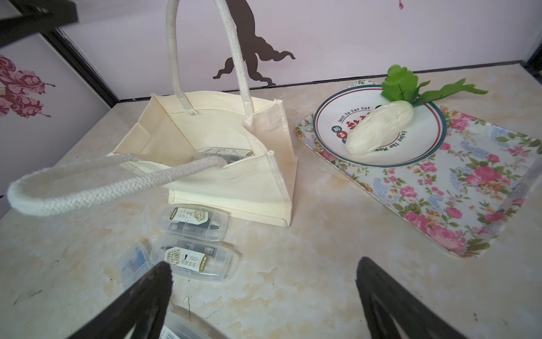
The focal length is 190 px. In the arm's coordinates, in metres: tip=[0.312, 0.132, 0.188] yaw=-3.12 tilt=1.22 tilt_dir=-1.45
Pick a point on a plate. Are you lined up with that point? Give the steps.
Plate: pixel (345, 108)
Going straight down, the gripper lands at: (302, 317)
Gap right in the image ≈ 0.131 m
Gap up in the image ≈ 0.314 m
Image right, in the arm's axes = (cos(yaw), sin(yaw)) = (cos(-3.12), sin(-3.12)) = (-1.000, -0.022)
Image up, in the arm's axes = (-sin(yaw), cos(yaw)) = (0.022, -1.000)
Move = gap right × image right + gap up × image up = 0.131 × (-1.000, -0.022) + 0.314 × (0.022, -1.000) = (-0.124, -0.317) m
Goal = tip + move = (0.312, 0.132) + (-0.124, -0.317) = (0.188, -0.185) m
Length of the move = √((-0.124)² + (-0.317)²) = 0.340 m
Lined up (within 0.02 m)? 0.340 ≥ 0.02, so no
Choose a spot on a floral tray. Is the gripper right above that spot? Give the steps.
Floral tray: pixel (460, 193)
Going straight down, the gripper lands at: (302, 317)
Gap right in the image ≈ 0.228 m
Gap up in the image ≈ 0.120 m
Image right, in the arm's axes = (cos(yaw), sin(yaw)) = (cos(-3.12), sin(-3.12)) = (-1.000, -0.022)
Image up, in the arm's axes = (-sin(yaw), cos(yaw)) = (0.022, -1.000)
Move = gap right × image right + gap up × image up = 0.228 × (-1.000, -0.022) + 0.120 × (0.022, -1.000) = (-0.225, -0.125) m
Goal = tip + move = (0.312, 0.132) + (-0.225, -0.125) = (0.087, 0.007) m
Length of the move = √((-0.225)² + (-0.125)²) = 0.257 m
Lined up (within 0.02 m)? 0.257 ≥ 0.02, so no
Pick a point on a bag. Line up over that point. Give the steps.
Bag: pixel (185, 123)
Going straight down, the gripper lands at: (302, 317)
Gap right in the image ≈ -0.163 m
Gap up in the image ≈ 0.248 m
Image right, in the arm's axes = (cos(yaw), sin(yaw)) = (cos(-3.12), sin(-3.12)) = (-1.000, -0.022)
Image up, in the arm's axes = (-sin(yaw), cos(yaw)) = (0.022, -1.000)
Move = gap right × image right + gap up × image up = -0.163 × (-1.000, -0.022) + 0.248 × (0.022, -1.000) = (0.168, -0.244) m
Goal = tip + move = (0.312, 0.132) + (0.168, -0.244) = (0.480, -0.112) m
Length of the move = √(0.168² + (-0.244)²) = 0.296 m
Lined up before the move (within 0.02 m)? 0.296 ≥ 0.02, so no
